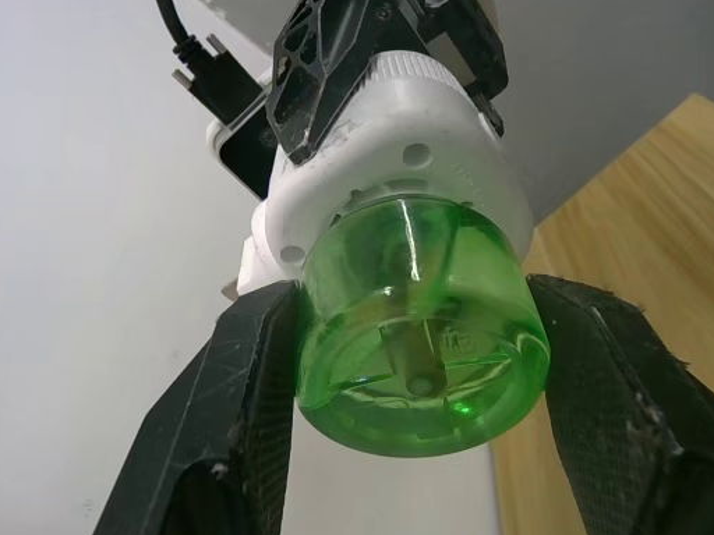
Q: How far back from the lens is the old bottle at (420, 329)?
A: 8.5 centimeters
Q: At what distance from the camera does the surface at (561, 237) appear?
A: 61.3 centimeters
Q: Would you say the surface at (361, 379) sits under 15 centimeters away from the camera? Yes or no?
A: yes
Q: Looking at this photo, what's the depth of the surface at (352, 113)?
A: 10.5 centimeters
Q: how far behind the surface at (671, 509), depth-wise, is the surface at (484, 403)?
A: 2.8 centimeters
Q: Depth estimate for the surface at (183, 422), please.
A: 6.4 centimeters
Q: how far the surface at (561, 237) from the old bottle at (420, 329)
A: 57.3 centimeters
